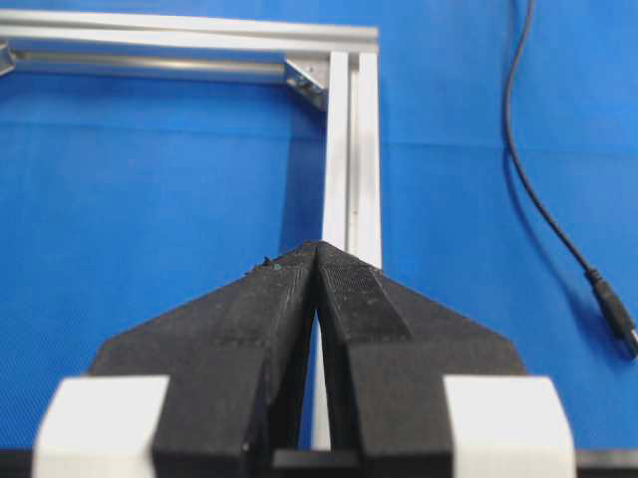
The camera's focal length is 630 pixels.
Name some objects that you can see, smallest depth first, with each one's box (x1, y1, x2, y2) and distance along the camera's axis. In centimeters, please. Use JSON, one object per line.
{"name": "black USB cable", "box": [503, 0, 638, 358], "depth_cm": 31.9}
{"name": "silver aluminum frame", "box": [0, 9, 382, 449], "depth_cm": 40.9}

